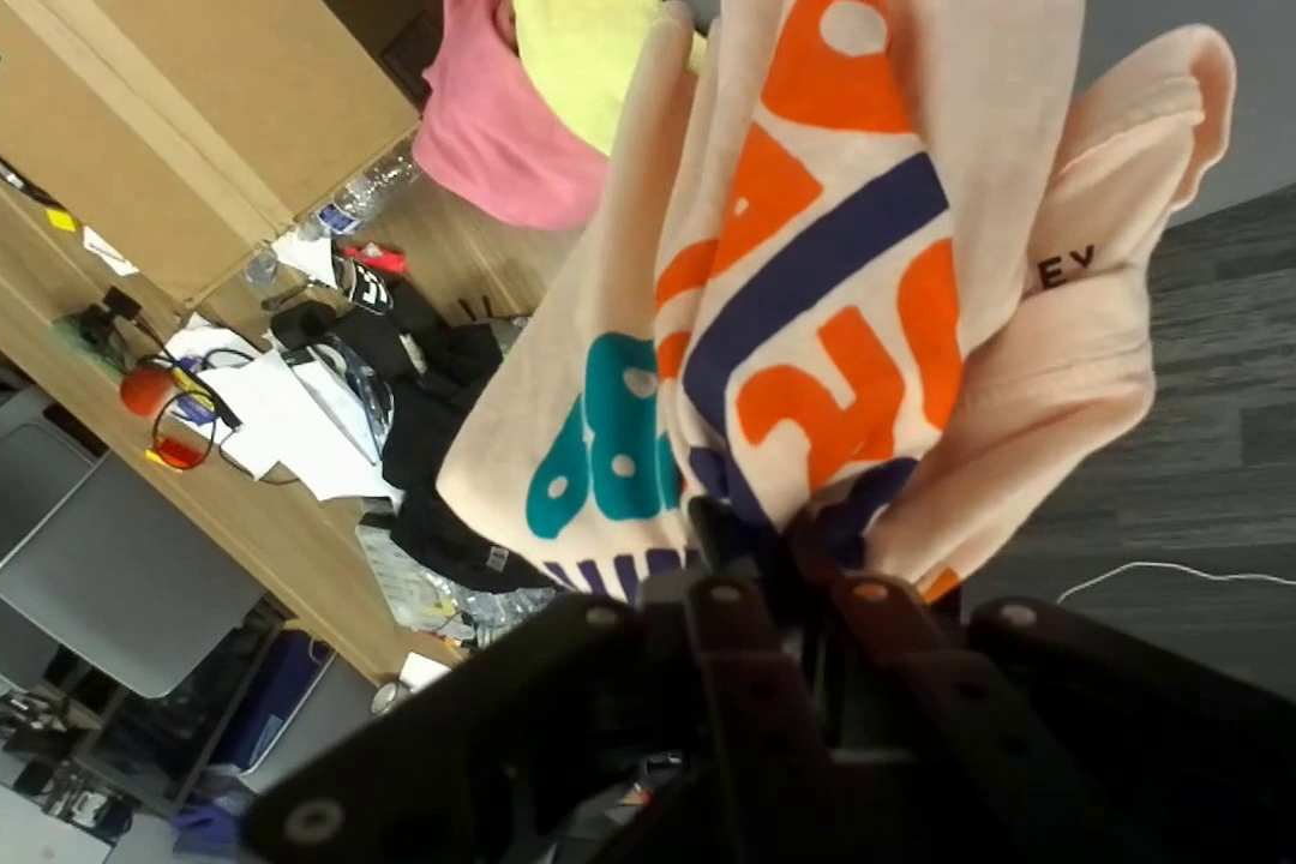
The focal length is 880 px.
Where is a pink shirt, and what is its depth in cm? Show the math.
Location: (497, 148)
Edge pixels: (438, 55), (559, 228)
Span in pixels = √((559 − 438)² + (228 − 55)²) = 211 px
Real span ≈ 11.6 cm
Distance = focal length × real span ÷ span in pixels = 880 × 11.6 ÷ 211 = 48.4 cm
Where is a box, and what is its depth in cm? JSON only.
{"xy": [187, 112], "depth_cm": 63.3}
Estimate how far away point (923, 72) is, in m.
0.165
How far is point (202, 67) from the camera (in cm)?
60.6
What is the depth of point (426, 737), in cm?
9.6
